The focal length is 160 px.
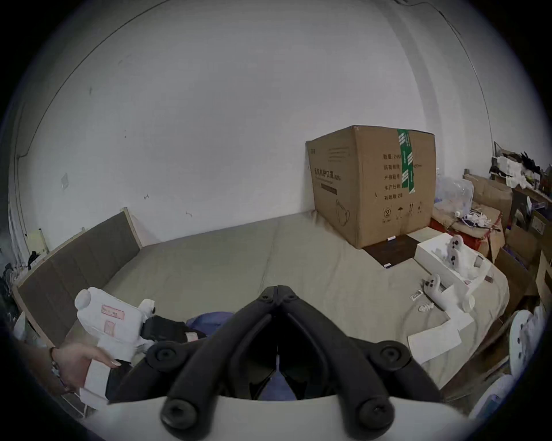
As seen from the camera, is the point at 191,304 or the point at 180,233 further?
the point at 180,233

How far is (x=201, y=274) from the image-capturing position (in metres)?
0.644

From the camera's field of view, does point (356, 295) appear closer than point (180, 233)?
Yes

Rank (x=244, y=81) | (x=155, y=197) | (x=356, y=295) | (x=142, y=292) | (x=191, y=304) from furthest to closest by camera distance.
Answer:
(x=155, y=197)
(x=244, y=81)
(x=142, y=292)
(x=191, y=304)
(x=356, y=295)

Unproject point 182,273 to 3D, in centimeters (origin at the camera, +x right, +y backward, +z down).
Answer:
(-44.1, -67.0, 24.9)

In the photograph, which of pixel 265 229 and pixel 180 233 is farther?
pixel 180 233

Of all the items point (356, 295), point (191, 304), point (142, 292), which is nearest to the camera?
point (356, 295)

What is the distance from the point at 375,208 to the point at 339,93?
3.044 ft

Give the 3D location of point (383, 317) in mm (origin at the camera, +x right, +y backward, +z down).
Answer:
(281, -314, 252)

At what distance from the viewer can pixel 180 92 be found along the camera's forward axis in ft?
2.533

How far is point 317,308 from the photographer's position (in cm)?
40.3

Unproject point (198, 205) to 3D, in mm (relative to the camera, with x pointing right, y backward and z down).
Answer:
(-555, -1081, -107)

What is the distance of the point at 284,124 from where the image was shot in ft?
3.133

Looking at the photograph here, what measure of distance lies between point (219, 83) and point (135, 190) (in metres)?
1.020

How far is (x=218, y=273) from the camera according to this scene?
636 mm

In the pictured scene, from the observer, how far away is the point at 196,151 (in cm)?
95.1

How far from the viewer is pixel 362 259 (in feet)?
1.848

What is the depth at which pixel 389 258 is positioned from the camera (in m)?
0.519

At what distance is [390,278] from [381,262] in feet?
0.301

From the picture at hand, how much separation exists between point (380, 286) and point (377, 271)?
0.073m

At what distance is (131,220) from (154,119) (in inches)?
33.28

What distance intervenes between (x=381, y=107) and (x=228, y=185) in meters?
1.376

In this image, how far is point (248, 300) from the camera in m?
0.478
